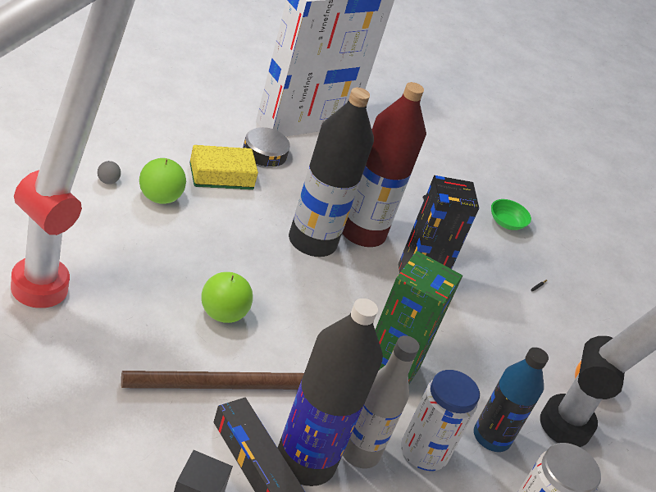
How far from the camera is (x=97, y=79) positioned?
1347 mm

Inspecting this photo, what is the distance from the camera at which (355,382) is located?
1293 mm

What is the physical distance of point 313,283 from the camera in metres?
1.737

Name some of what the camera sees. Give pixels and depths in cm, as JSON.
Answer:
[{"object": "box", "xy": [443, 221], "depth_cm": 167.7}, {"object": "jar", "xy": [440, 420], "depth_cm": 142.7}]

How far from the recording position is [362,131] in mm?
1638

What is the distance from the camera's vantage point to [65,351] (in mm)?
1500

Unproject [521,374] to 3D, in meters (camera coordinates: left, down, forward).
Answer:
(-0.273, 0.182, 1.477)

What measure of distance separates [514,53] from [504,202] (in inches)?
25.09

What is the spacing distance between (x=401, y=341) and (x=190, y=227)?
1.794 ft

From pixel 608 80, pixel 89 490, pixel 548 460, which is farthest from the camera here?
pixel 608 80

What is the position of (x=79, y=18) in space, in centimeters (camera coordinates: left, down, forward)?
(51.3, -46.9, 215.0)

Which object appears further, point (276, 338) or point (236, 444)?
point (276, 338)

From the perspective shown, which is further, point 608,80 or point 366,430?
point 608,80

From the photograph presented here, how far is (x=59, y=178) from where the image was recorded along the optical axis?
4.649ft

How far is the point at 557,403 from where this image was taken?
63.81 inches

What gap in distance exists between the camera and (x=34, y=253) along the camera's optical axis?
1.496 metres

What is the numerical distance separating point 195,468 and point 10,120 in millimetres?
821

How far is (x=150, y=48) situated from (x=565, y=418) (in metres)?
1.122
